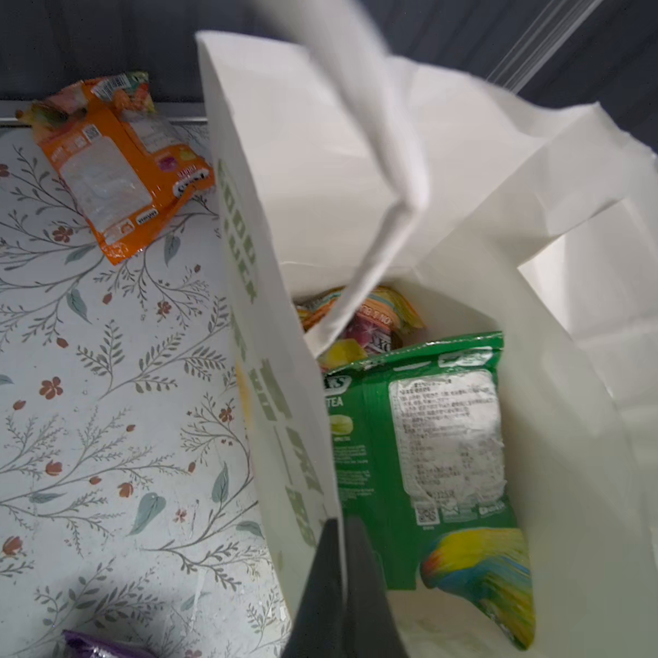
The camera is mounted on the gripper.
- In OpenGL-style texture coordinates with v = 0 at the bottom of the image, which has the greater v, the orange packet seen at (130, 172) or the green packet seen at (412, 403)?
- The orange packet
- Of the green packet seen at (412, 403) and the orange packet seen at (130, 172), how many sit further right in the photo than the orange packet seen at (130, 172): one or none?
- One
- Answer true or false: the green packet seen at (412, 403) is to the left of the orange packet seen at (130, 172).
- False
- A time-of-flight sensor at the camera times light round trips. Which gives the shorter round trip: the green packet seen at (412, 403) or the orange packet seen at (130, 172)?
- The green packet
- Which of the orange packet seen at (130, 172) or the green packet seen at (412, 403) survives longer if the picture is cropped downward from its top?
- The green packet
